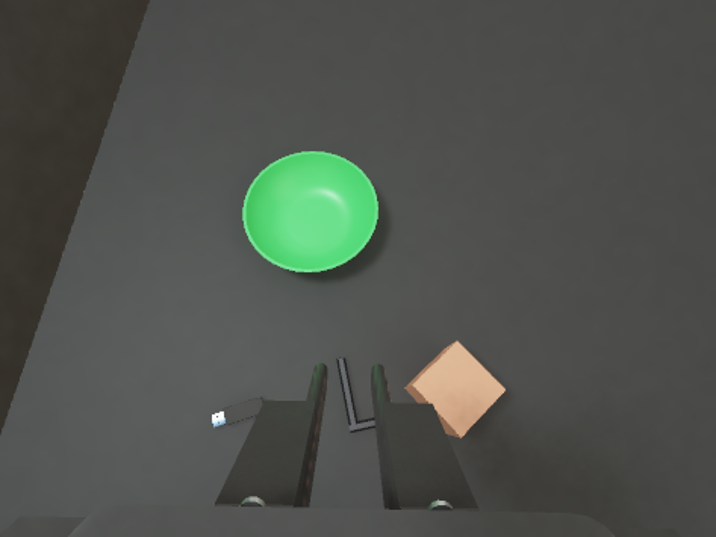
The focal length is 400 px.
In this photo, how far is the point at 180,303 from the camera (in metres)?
0.429

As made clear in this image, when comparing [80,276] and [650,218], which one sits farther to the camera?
[650,218]

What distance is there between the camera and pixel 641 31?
56.8 centimetres

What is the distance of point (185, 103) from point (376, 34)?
282 mm

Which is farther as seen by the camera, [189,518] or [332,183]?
[332,183]

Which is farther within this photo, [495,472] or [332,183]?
[332,183]

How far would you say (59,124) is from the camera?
2.274 ft

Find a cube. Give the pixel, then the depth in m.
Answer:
[456, 389], 0.348 m

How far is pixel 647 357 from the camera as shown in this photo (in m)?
0.416

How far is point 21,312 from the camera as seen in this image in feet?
2.112

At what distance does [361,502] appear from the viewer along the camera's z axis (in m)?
0.369

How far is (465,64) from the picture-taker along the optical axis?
0.545 metres

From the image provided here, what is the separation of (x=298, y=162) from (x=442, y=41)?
0.955 ft

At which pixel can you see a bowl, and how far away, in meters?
(311, 212), 0.462 meters

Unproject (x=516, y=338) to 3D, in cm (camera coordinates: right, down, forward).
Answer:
(16.6, 7.3, 42.1)

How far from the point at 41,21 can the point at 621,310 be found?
0.943 meters

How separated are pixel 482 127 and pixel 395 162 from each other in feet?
0.406

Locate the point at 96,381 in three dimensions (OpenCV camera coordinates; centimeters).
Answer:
(-26.6, 11.5, 40.1)

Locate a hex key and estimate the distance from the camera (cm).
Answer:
(350, 401), 39.0 cm

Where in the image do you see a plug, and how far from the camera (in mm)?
(238,412), 386 mm

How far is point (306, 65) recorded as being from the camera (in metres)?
0.541
